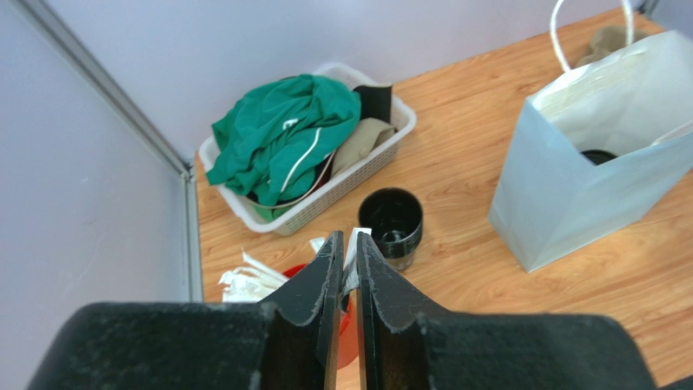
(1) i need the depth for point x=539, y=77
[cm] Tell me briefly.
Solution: The camera is separated from point x=539, y=77 by 77.1 cm.
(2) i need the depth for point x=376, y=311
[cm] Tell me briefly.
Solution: The camera is separated from point x=376, y=311 by 7.2 cm.
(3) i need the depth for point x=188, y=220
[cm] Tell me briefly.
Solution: The camera is separated from point x=188, y=220 by 75.4 cm.
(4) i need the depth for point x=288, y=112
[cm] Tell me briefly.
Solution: The camera is separated from point x=288, y=112 by 55.8 cm.
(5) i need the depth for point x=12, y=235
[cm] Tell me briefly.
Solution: The camera is separated from point x=12, y=235 by 37.6 cm.
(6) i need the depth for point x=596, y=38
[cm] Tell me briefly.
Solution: The camera is separated from point x=596, y=38 by 71.5 cm.
